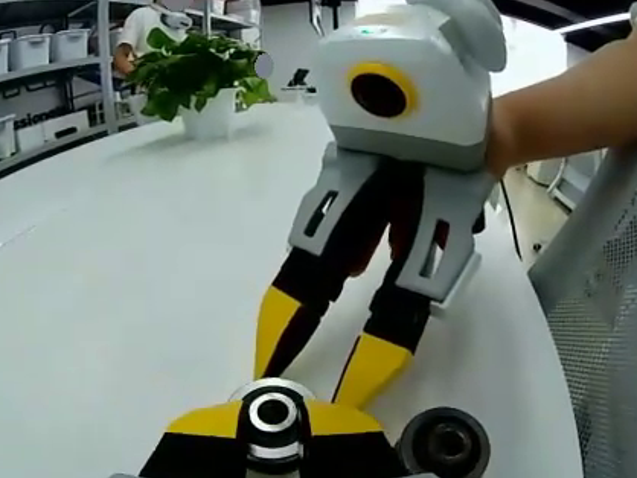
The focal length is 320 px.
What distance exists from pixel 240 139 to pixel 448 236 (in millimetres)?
699

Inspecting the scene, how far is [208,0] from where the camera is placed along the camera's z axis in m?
2.690

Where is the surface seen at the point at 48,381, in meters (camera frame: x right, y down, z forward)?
(-0.155, 0.082, 0.124)

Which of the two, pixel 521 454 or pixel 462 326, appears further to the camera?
pixel 462 326

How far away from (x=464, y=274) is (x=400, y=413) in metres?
0.075

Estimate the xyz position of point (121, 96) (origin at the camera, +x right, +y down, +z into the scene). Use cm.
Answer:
(-154.9, -118.4, 206.2)

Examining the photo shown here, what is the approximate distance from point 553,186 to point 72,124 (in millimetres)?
5055

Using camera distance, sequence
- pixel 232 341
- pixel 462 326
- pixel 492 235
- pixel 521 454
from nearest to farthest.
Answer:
pixel 521 454
pixel 232 341
pixel 462 326
pixel 492 235

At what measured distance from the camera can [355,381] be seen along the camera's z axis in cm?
11.9

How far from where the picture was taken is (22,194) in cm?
43.9

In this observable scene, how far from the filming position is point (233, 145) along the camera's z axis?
2.197 ft

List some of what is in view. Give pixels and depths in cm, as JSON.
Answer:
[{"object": "wheel", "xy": [275, 414], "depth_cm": 11.9}, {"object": "potted plant", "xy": [198, 73], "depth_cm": 63.3}]

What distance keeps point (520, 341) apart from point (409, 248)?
5.05 inches

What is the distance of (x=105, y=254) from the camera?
252 millimetres

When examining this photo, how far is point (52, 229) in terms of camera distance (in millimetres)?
299

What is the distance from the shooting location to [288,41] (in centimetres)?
496.0

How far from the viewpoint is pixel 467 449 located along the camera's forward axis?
100 millimetres

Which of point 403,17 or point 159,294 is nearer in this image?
point 403,17
